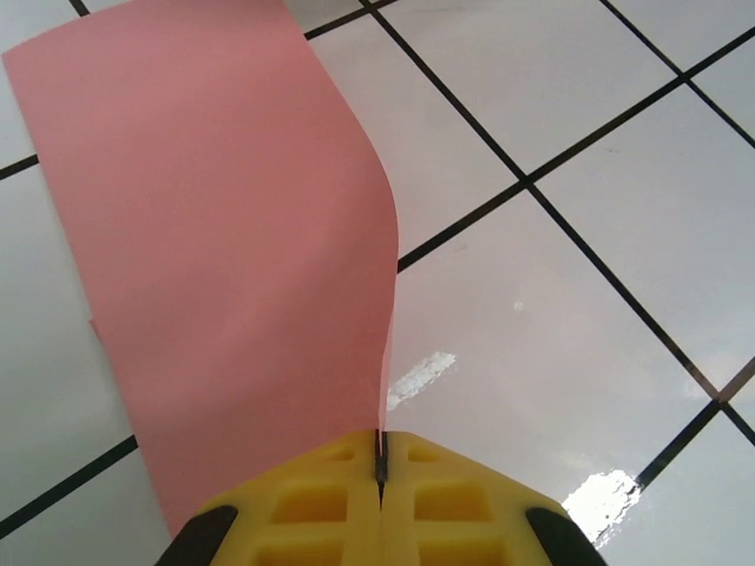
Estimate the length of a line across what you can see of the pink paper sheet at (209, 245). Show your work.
Real size ≈ 10.4 cm
Edges: (87, 289), (387, 183)
Size in pixels = sqrt((387 - 87)^2 + (289 - 183)^2) = 318 px
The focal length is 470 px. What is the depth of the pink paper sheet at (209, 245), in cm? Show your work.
Depth = focal length * real size / size in pixels = 470 * 10.4 / 318 = 15.4 cm
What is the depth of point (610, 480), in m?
0.14
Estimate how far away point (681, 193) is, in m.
0.18
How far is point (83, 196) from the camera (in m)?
0.15
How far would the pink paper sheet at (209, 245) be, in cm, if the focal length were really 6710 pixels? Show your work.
Depth = focal length * real size / size in pixels = 6710 * 10.4 / 318 = 219.4 cm
